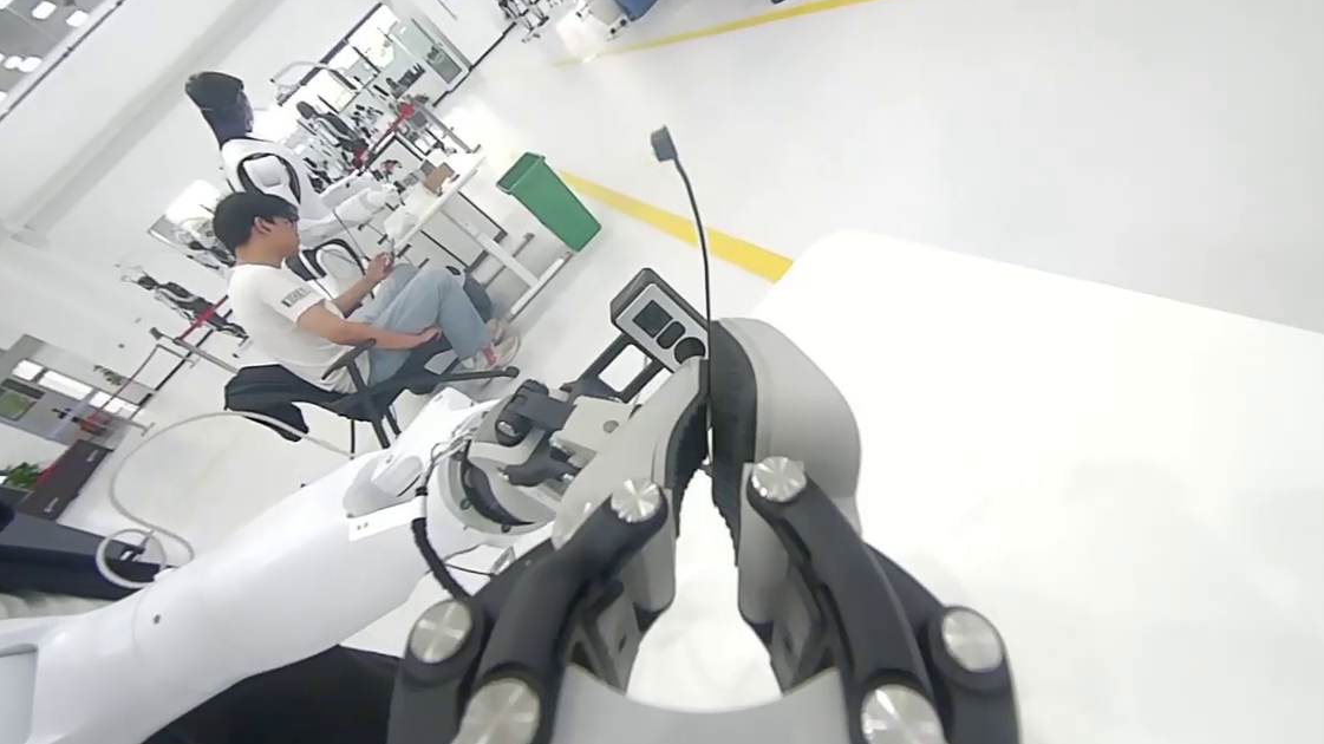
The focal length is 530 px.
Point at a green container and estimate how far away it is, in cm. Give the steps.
Location: (532, 178)
Opposite edges: (513, 166), (594, 235)
Apparent size = sqrt((594 - 513)^2 + (235 - 166)^2) = 106 px
Physical size ≈ 49.8 cm
Depth = focal length * physical size / apparent size = 530 * 49.8 / 106 = 249.0 cm
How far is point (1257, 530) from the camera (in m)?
0.273
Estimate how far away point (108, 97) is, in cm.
439.9
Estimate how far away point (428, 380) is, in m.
2.322
